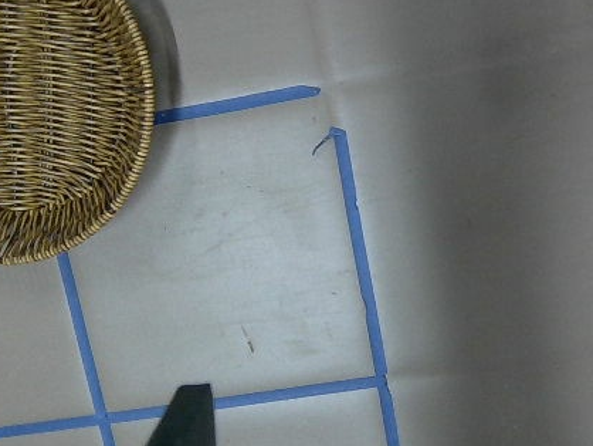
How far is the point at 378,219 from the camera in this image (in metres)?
0.501

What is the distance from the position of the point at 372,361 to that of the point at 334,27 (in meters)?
0.261

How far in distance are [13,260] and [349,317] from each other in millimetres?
256

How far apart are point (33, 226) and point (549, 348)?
16.20 inches

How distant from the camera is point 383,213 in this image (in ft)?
1.640

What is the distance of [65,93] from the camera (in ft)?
1.670

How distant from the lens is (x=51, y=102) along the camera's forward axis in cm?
51.1

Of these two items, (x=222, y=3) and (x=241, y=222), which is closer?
(x=222, y=3)

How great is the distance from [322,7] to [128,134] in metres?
0.173

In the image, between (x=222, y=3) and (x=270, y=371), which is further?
(x=270, y=371)

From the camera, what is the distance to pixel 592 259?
484mm

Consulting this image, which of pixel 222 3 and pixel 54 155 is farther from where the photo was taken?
pixel 54 155

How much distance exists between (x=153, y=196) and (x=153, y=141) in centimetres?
4.4

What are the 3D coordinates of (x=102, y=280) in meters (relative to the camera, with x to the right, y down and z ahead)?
(-0.155, 0.046, 0.545)

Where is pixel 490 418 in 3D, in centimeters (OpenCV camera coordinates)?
(15.5, 15.6, 52.4)

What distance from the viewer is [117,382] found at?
564 millimetres

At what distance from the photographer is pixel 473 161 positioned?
18.94 inches

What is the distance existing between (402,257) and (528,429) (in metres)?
0.173

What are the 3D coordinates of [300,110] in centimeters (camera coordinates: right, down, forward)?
(0.3, -8.5, 49.2)

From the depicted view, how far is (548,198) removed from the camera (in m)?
0.479

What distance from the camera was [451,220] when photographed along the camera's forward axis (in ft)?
1.619
